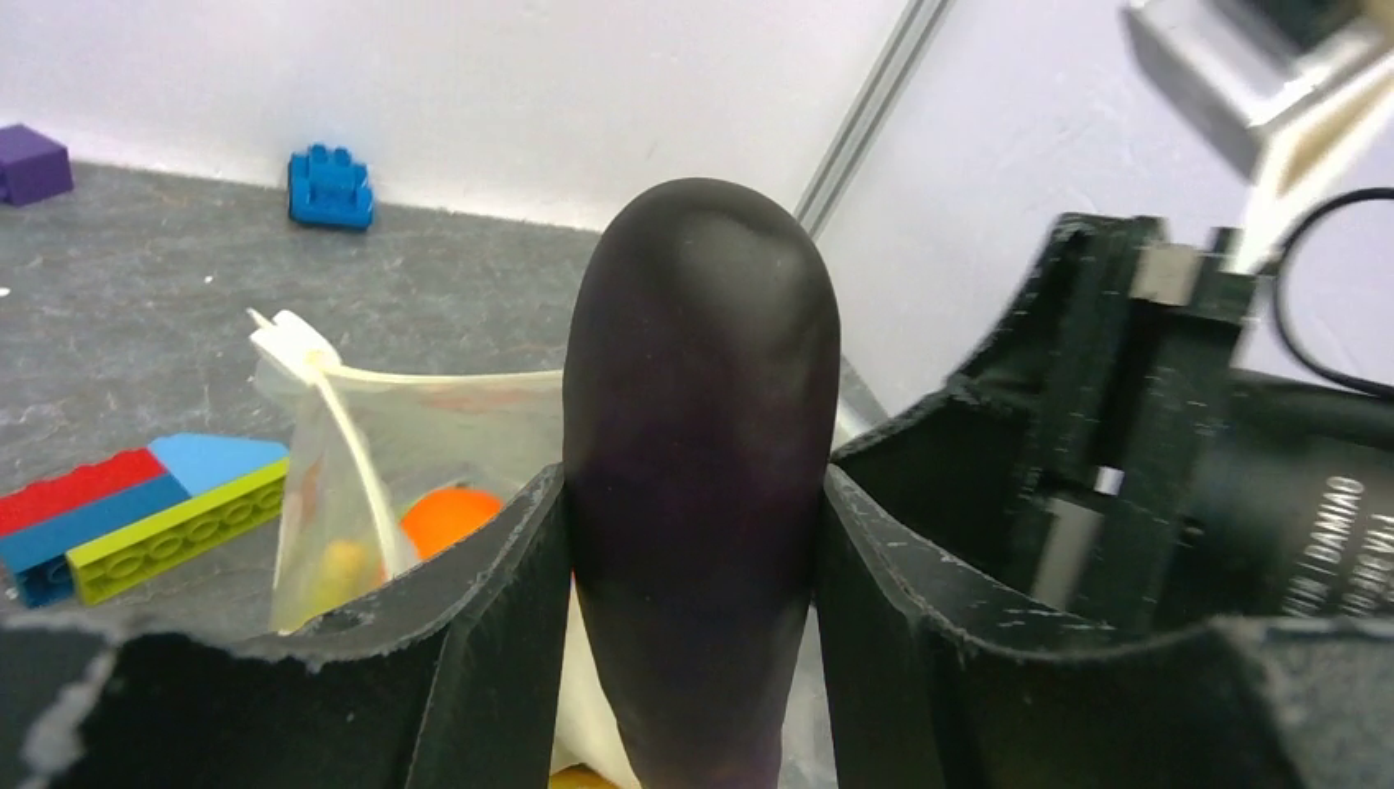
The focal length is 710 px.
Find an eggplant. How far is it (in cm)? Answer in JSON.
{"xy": [699, 329], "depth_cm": 10.6}
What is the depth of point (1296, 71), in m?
0.117
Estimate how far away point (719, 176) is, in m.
0.756
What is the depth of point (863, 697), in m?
0.093
